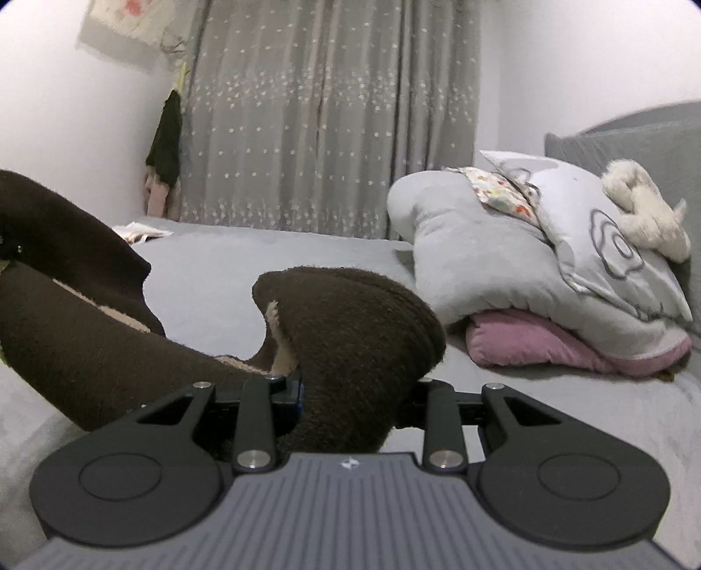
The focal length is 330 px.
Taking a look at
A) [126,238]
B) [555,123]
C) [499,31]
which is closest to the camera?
[126,238]

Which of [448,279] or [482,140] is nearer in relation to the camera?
[448,279]

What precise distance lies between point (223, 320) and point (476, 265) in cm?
43.6

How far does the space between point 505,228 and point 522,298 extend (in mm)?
158

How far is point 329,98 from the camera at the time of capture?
2102mm

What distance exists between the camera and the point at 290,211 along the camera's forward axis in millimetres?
2351

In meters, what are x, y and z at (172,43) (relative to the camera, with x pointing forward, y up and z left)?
(1.861, 2.117, 1.556)

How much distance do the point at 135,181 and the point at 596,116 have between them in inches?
116.48

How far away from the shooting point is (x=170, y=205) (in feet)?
7.339

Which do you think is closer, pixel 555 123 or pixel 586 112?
pixel 586 112

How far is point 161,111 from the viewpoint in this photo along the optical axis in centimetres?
207.5

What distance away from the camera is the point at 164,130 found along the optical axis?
2.005m

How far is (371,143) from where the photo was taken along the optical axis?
218.7cm

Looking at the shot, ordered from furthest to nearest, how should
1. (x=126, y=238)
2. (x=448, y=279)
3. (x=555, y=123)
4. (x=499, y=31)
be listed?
(x=499, y=31)
(x=555, y=123)
(x=126, y=238)
(x=448, y=279)

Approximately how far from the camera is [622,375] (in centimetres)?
41.7

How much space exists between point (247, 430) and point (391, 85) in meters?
2.528

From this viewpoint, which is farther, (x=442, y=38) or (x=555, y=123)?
(x=442, y=38)

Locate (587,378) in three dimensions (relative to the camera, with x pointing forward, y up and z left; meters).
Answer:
(0.417, -0.141, -0.377)

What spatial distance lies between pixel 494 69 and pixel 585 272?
2488mm

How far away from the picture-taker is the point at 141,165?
2.040m

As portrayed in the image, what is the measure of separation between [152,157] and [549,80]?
2.763 metres

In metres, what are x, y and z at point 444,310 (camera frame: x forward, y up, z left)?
(0.528, -0.033, -0.150)

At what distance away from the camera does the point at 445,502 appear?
45 millimetres
